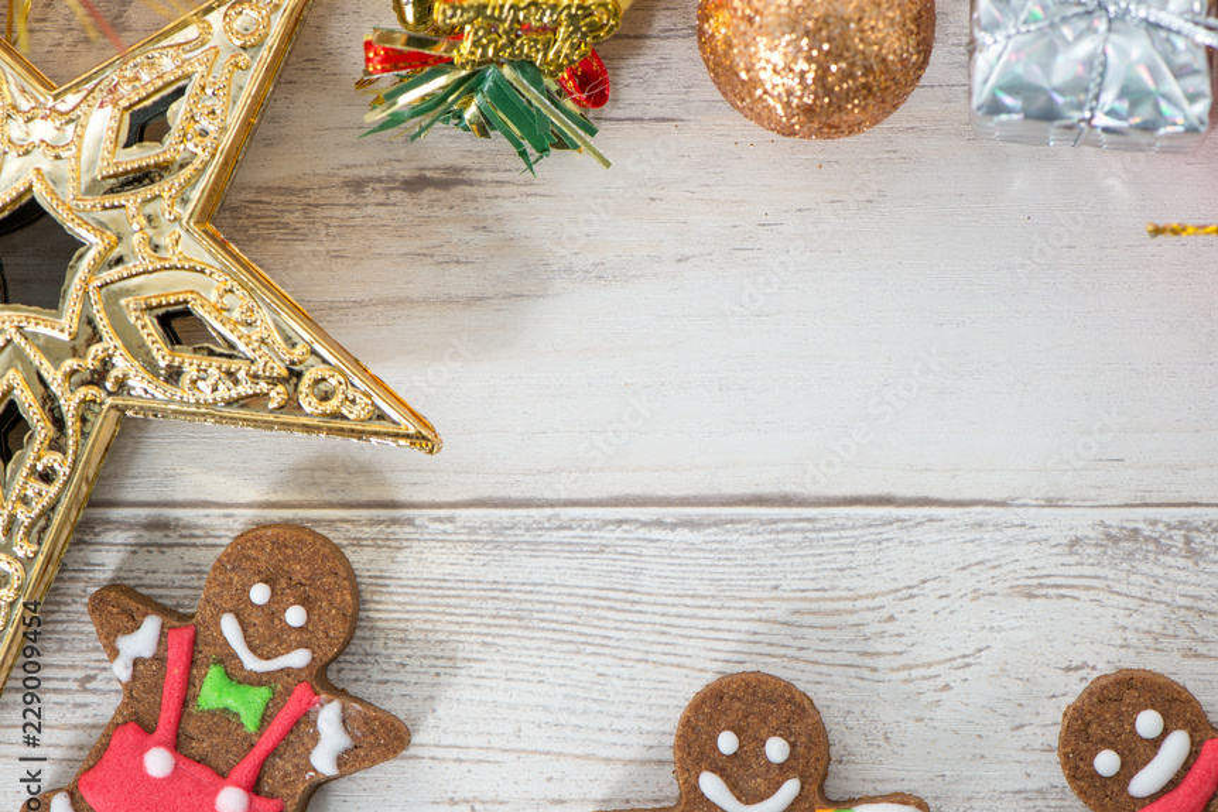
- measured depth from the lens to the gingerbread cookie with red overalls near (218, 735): 20.5 cm
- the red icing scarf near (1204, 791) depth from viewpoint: 20.2 cm
